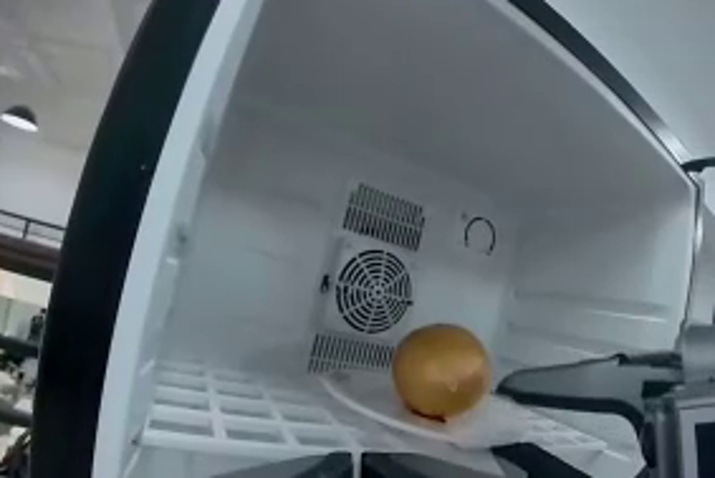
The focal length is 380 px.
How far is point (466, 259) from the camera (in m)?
0.424
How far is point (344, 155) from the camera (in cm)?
35.6
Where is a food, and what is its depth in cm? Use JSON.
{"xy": [443, 370], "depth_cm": 24.3}
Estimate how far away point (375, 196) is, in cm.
37.2
